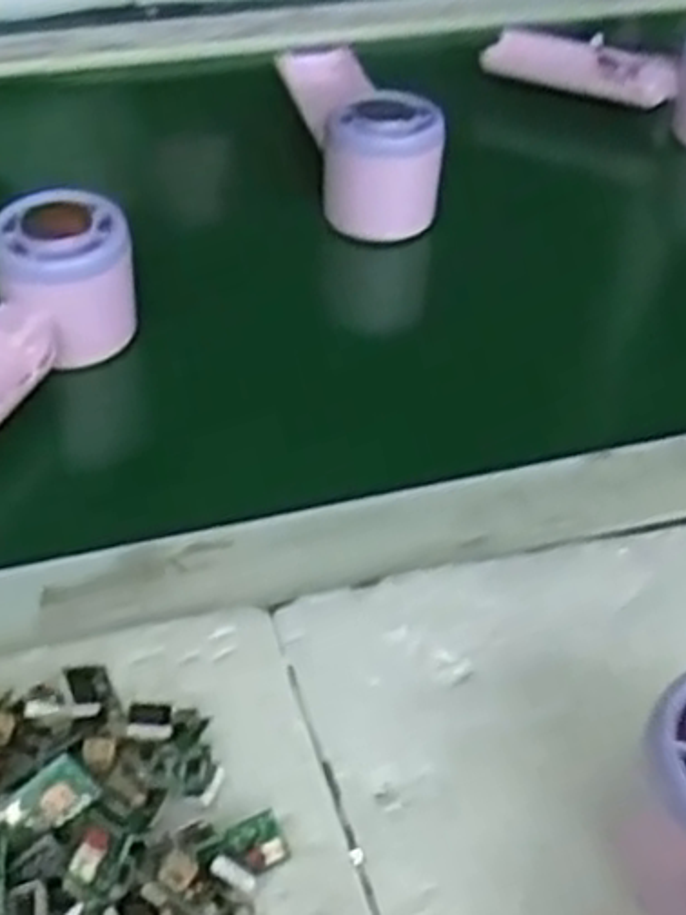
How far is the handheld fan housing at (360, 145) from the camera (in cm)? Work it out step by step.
Edge pixels: (350, 48), (350, 238)
Physical size: about 9.8 cm
Size in pixels = 238 - 48 = 190 px
Focal length: about 1230 px
Depth = focal length * physical size / size in pixels = 1230 * 9.8 / 190 = 63.4 cm
